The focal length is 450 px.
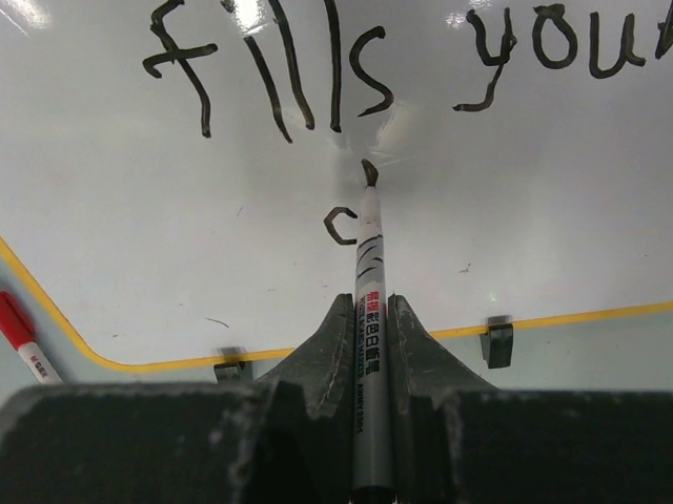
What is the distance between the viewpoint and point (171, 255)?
22.1cm

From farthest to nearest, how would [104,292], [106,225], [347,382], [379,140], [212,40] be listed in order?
[104,292] > [106,225] > [379,140] > [212,40] > [347,382]

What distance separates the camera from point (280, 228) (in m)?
0.212

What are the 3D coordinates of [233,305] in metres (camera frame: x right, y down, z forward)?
(-0.053, 0.028, 0.242)

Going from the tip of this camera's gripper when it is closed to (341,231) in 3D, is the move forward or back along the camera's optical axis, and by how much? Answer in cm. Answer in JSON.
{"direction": "forward", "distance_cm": 6.4}

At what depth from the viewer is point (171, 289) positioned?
0.234m

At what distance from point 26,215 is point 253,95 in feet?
0.378

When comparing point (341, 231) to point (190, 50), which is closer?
point (190, 50)

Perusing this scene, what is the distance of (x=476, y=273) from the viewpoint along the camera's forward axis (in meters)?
0.228

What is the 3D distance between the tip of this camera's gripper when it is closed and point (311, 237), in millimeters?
75

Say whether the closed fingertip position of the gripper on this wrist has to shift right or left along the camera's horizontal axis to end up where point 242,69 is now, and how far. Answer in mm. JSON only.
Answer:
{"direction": "left", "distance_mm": 47}

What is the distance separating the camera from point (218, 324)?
250mm

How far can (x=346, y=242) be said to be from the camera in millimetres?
217

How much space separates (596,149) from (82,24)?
200 mm

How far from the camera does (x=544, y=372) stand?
26.4cm

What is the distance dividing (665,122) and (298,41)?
152mm

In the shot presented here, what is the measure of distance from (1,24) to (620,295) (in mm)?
295

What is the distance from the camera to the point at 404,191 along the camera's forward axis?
20.0cm

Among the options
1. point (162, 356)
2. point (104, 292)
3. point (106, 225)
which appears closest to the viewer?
point (106, 225)

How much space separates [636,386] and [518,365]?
72 millimetres

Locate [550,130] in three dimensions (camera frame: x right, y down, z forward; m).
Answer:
(0.089, -0.051, 0.180)

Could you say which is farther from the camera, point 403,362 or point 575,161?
point 575,161

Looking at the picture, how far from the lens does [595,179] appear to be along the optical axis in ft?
0.636

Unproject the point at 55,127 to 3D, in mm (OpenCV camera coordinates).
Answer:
(-106, -47, 181)

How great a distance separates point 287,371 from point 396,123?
12.4 centimetres

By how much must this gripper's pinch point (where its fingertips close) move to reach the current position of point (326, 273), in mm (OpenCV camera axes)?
(-17, -7, 80)

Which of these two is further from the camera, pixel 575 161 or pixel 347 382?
pixel 575 161
